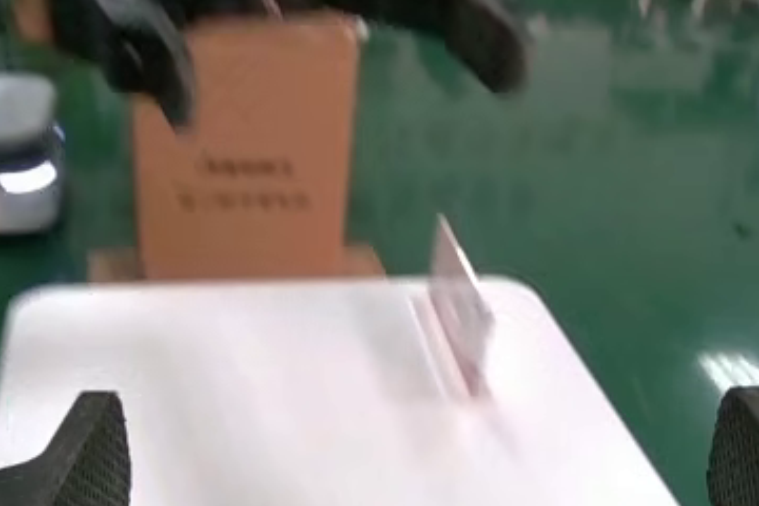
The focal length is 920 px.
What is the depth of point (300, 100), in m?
1.54
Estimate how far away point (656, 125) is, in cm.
344.6
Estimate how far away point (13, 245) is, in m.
2.50
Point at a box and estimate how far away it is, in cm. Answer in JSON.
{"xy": [239, 178], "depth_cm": 160.9}
